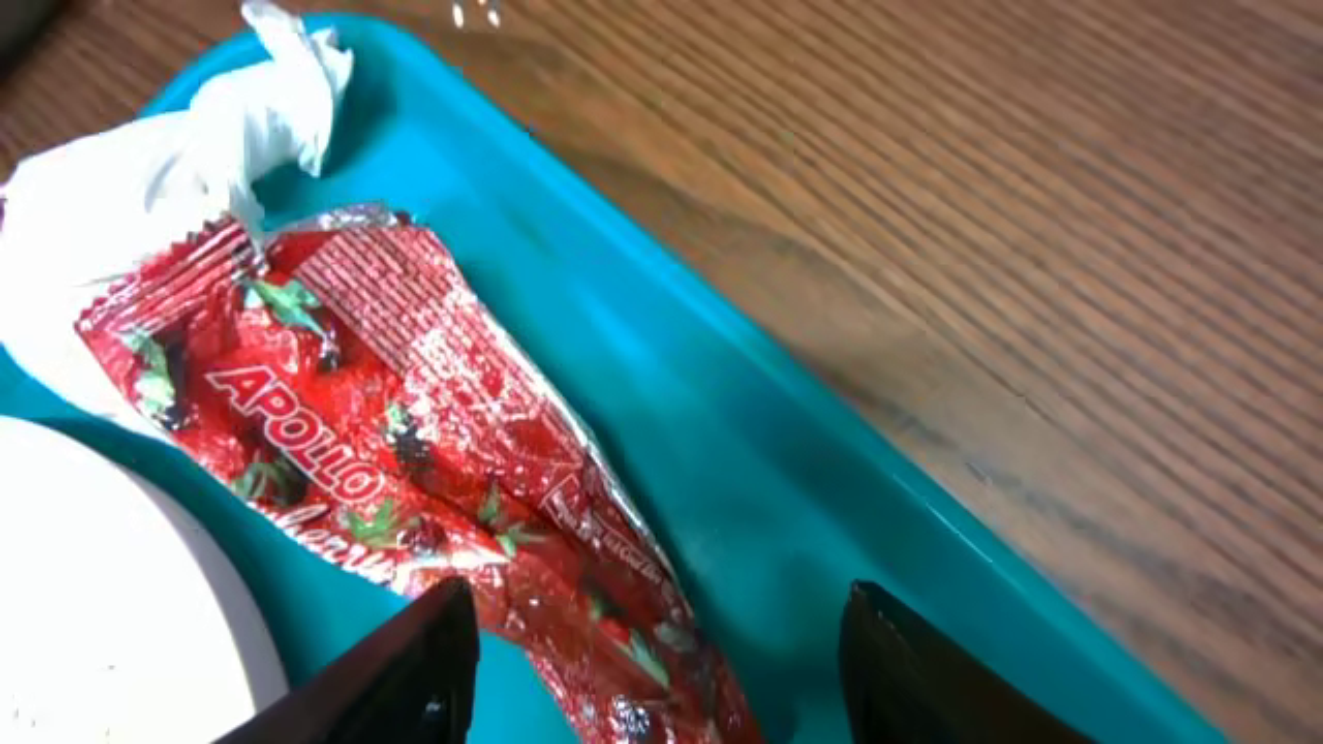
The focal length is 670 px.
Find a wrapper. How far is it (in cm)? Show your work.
Position in the image: (315, 354)
Edge pixels: (374, 580), (547, 384)
Apparent size = sqrt((547 - 374)^2 + (580 - 384)^2) = 261 px
True size ≈ 4.5 cm
Depth = focal length * true size / apparent size = 670 * 4.5 / 261 = 11.6 cm
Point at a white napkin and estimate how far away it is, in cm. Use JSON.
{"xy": [112, 195], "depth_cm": 13.8}
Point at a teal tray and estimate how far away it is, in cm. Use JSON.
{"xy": [788, 505], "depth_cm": 12.9}
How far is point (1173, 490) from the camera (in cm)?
12.0
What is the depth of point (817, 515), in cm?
12.7
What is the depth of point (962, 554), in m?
0.110
